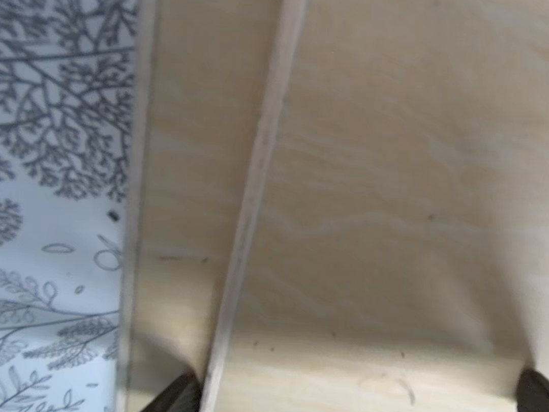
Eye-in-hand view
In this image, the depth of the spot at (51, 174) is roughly 9 cm.
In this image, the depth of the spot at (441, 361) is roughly 9 cm.
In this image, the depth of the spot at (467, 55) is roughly 6 cm.
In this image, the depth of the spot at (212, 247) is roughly 9 cm.
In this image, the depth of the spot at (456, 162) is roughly 7 cm.
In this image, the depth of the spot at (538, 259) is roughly 7 cm.
